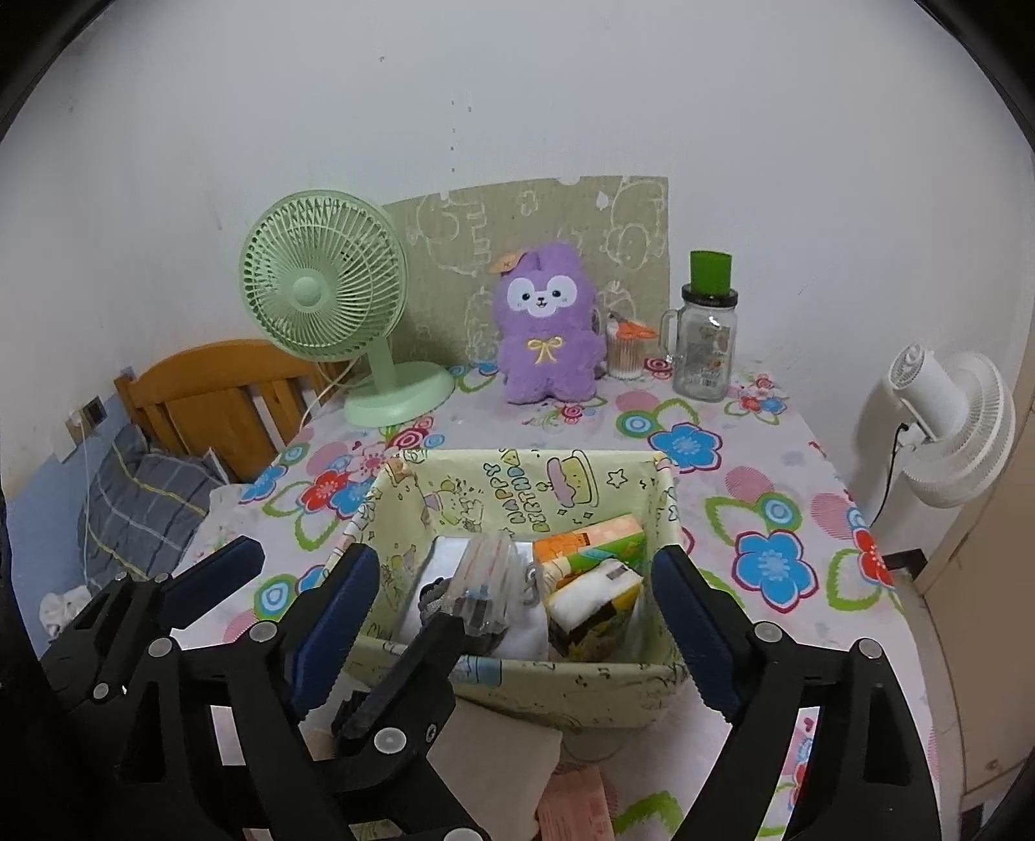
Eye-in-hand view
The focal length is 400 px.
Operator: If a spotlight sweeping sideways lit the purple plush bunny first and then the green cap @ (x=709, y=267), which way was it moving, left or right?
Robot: right
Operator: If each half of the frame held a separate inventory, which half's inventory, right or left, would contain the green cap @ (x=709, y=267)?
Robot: right
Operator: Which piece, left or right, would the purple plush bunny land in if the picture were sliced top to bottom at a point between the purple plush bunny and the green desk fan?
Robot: right
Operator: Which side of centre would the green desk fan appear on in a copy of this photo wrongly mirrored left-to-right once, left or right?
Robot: right
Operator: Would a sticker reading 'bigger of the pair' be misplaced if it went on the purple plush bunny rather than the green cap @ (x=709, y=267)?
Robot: no
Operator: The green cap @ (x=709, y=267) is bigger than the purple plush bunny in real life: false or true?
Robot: false
